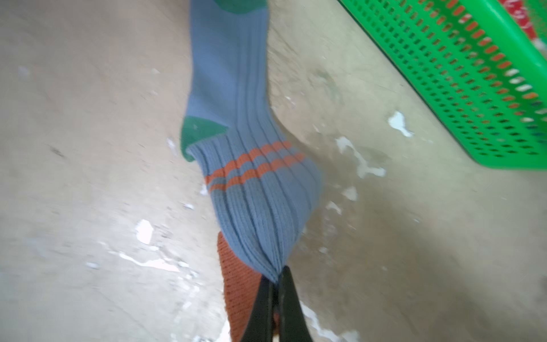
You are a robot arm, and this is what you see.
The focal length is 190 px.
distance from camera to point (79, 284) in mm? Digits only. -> 148
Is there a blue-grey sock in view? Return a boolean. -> true
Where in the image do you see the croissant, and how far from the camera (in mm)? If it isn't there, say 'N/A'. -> N/A
